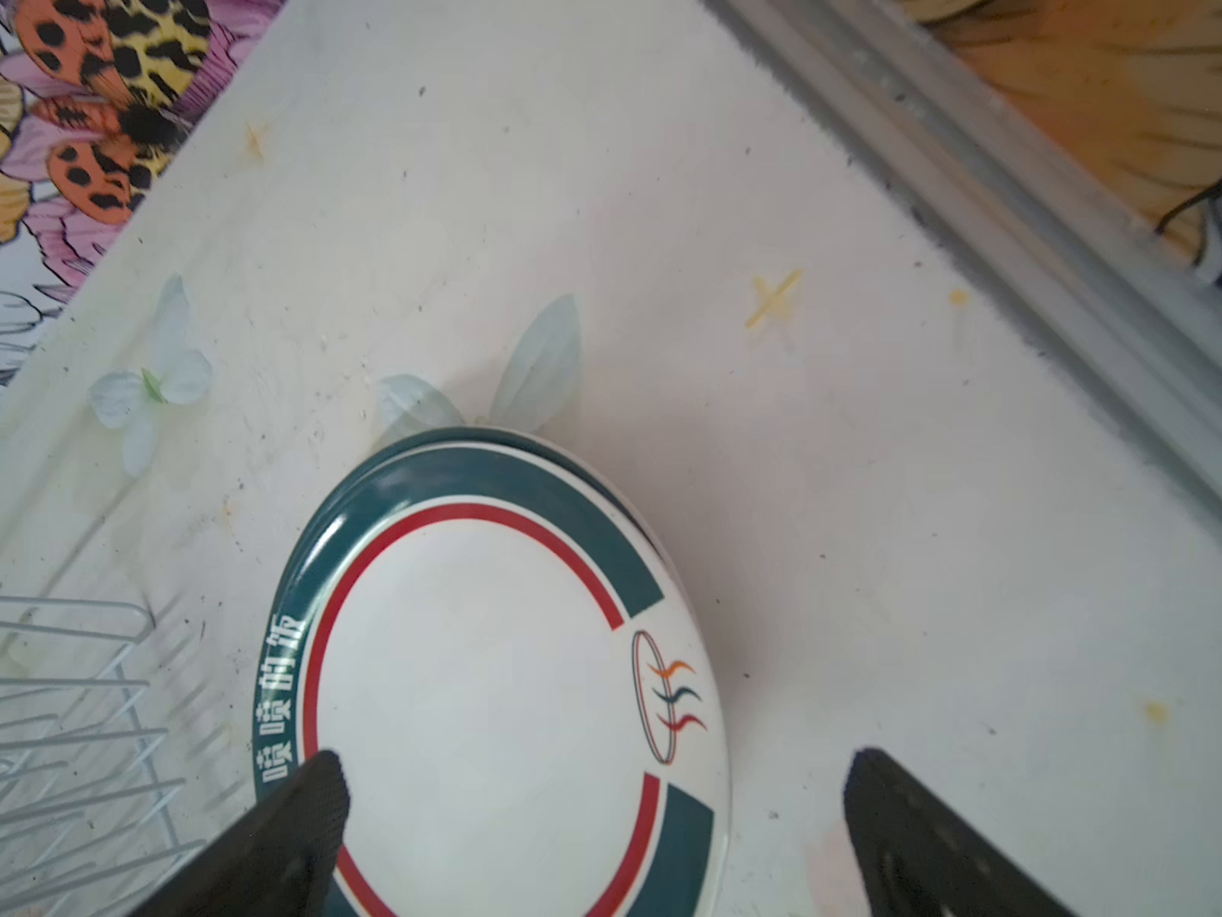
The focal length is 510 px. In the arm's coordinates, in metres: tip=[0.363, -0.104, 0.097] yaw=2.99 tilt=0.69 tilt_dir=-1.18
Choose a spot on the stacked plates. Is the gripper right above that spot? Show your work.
Stacked plates: at (495, 698)
Where the gripper would land: (666, 698)
Error right in the image ≈ -0.061 m
Error up in the image ≈ -0.008 m
Image right, in the arm's axes = (cos(yaw), sin(yaw)) = (cos(2.99), sin(2.99)) = (-0.989, 0.151)
Image up, in the arm's axes = (-sin(yaw), cos(yaw)) = (-0.151, -0.989)
Move = error right × image right + error up × image up = -0.061 × (-0.989, 0.151) + (-0.008) × (-0.151, -0.989) = (0.062, -0.001) m
Target = tip + move = (0.363, -0.104) + (0.062, -0.001) = (0.425, -0.105) m
Distance to move = √(0.062² + (-0.001)²) = 0.062 m
Lined up (within 0.02 m)? 0.062 ≥ 0.02, so no
